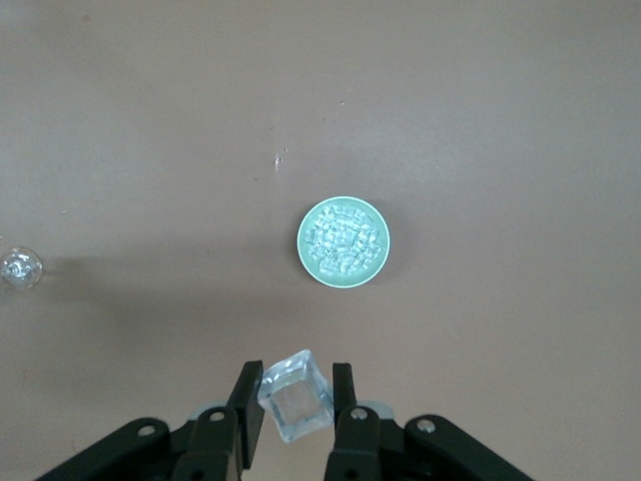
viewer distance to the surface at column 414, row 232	61.3 centimetres
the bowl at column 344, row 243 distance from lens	59.5 centimetres
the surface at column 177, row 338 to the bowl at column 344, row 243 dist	32.4 centimetres
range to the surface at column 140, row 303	64.4 centimetres
